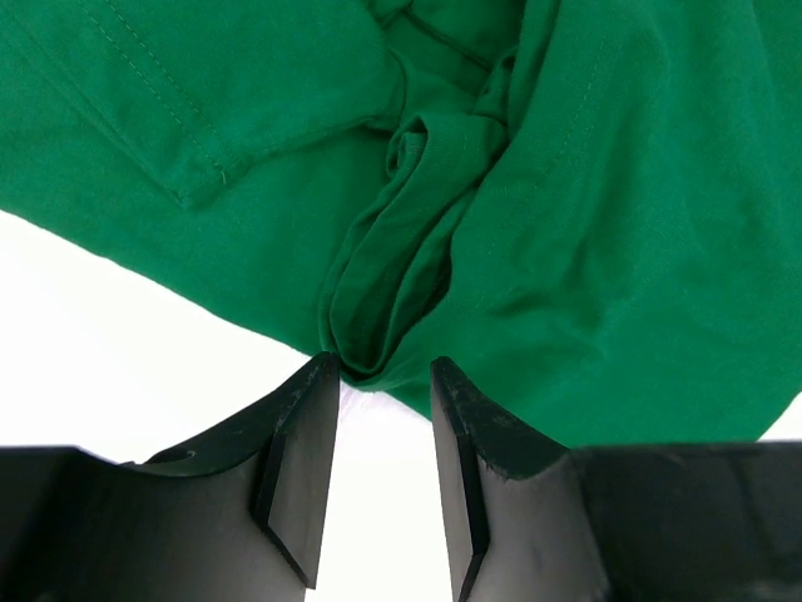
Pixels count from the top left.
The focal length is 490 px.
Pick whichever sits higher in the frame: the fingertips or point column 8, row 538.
In the frame, the fingertips appear higher than point column 8, row 538.
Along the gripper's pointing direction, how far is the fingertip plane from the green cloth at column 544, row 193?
Close to 3.6 centimetres.
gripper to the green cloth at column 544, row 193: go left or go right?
For the green cloth at column 544, row 193, it's right.
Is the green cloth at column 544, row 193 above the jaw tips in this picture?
Yes.
